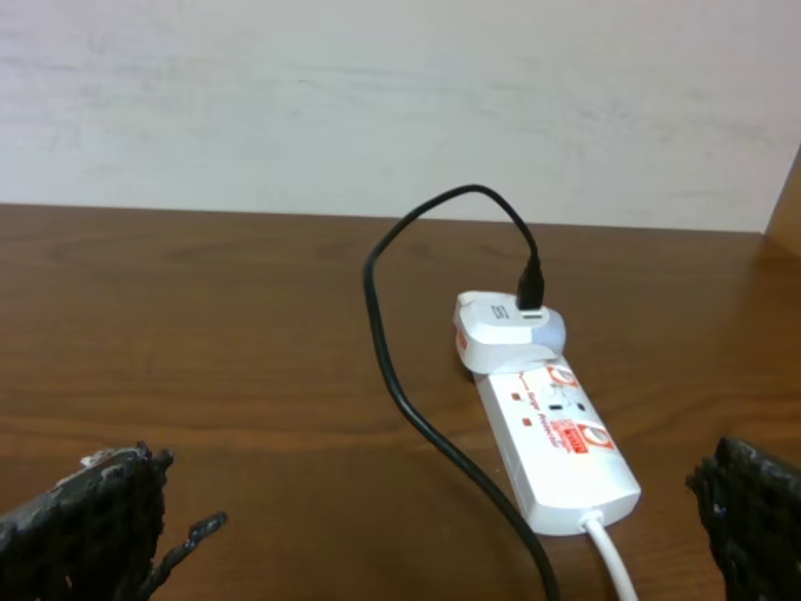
Operator: What's the real length of the white adapter at (576,484), longest dimension?
Robot: Approx. 15.6 cm
Operator: What's the z-distance of the white adapter at (576,484) from the camera?
Robot: Approx. 28.3 cm
